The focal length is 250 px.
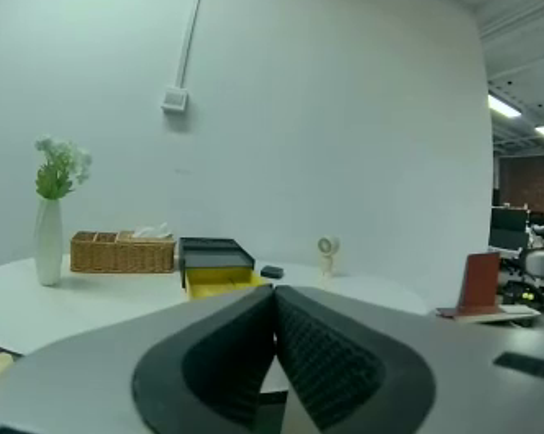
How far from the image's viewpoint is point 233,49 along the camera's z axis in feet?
2.897

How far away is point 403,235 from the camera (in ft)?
3.886

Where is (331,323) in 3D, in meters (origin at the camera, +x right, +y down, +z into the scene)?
(0.020, 0.037, 0.084)

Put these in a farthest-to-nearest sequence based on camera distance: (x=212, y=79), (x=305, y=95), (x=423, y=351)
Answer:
(x=305, y=95) → (x=212, y=79) → (x=423, y=351)

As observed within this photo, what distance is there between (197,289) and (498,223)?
9.411ft

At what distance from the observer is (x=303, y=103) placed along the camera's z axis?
983mm

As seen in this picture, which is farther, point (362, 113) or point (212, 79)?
point (362, 113)

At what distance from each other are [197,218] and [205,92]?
0.507 metres

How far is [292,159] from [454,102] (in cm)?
113.9

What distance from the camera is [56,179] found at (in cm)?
46.8

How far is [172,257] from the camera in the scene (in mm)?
763

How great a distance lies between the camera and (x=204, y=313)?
0.094 meters

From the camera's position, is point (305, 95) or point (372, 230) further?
point (372, 230)

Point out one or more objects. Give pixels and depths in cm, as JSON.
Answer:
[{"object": "box", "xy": [218, 262], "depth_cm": 73.2}]

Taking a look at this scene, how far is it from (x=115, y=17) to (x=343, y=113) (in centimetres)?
113.4

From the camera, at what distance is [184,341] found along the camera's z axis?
0.242 ft

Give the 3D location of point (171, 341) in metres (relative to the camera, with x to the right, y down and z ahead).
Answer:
(-0.031, 0.040, 0.074)

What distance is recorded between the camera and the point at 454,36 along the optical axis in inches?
45.77
